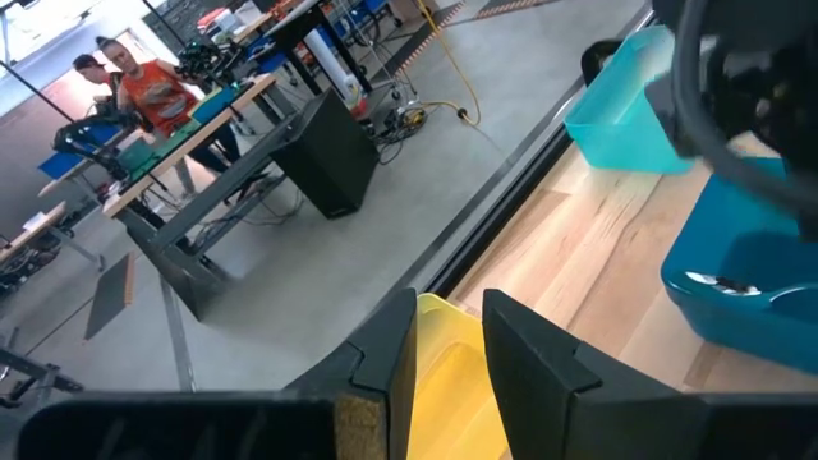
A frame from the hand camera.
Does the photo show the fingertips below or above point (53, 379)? above
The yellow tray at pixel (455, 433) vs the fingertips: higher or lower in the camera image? lower
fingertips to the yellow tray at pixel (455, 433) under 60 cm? yep
